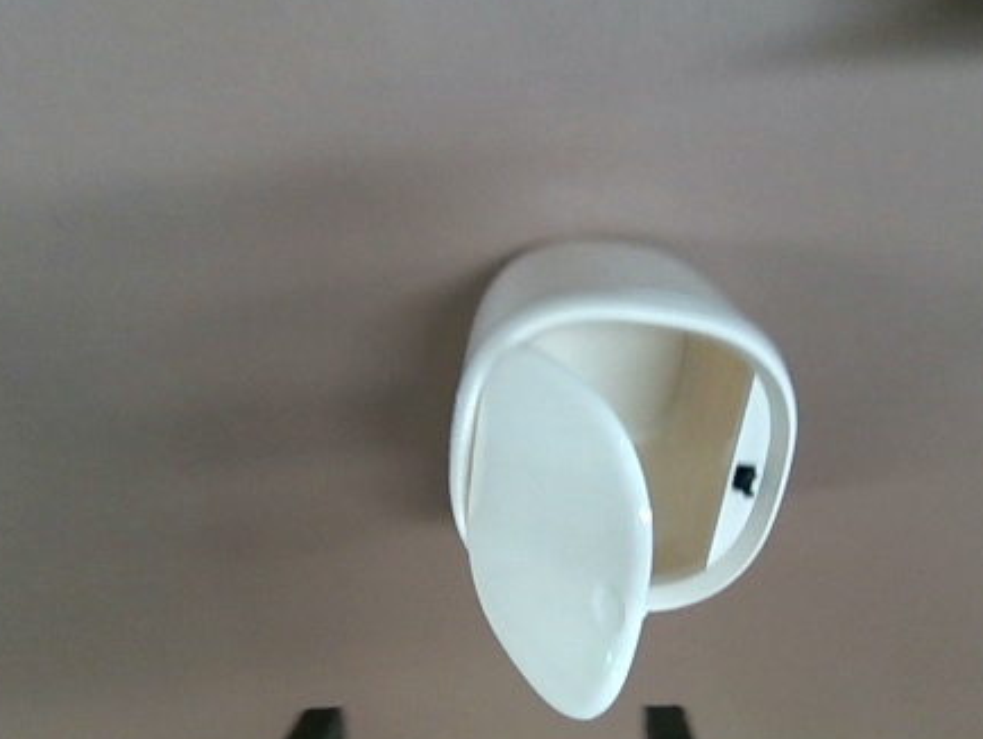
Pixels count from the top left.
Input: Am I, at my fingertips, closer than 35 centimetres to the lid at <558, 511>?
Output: yes
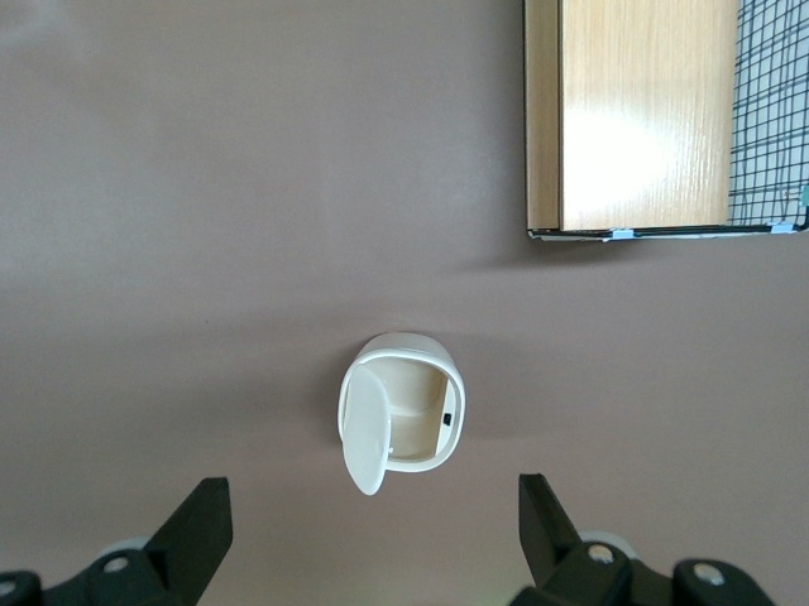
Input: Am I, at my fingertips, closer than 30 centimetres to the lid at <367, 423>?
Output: no
